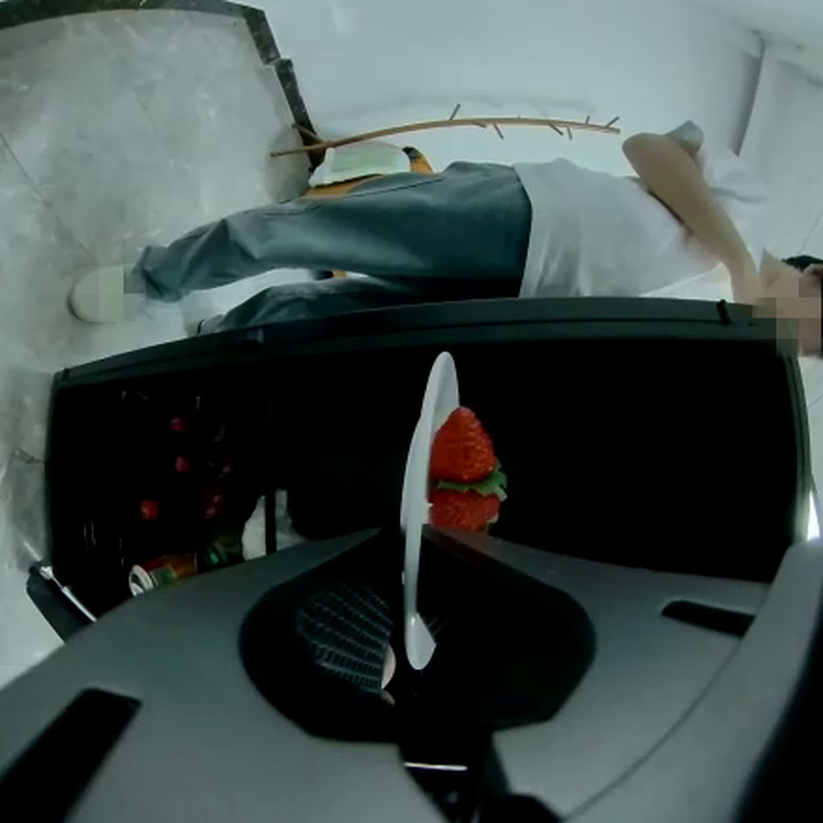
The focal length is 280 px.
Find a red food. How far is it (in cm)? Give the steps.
Location: (464, 455)
Edge pixels: (462, 408), (462, 481)
Size in pixels = 481 − 408 = 73 px
True size ≈ 3.3 cm
Depth = focal length × true size ÷ size in pixels = 280 × 3.3 ÷ 73 = 12.7 cm
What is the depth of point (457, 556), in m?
0.08
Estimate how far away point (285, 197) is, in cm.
107.6
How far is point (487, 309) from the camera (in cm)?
18.3
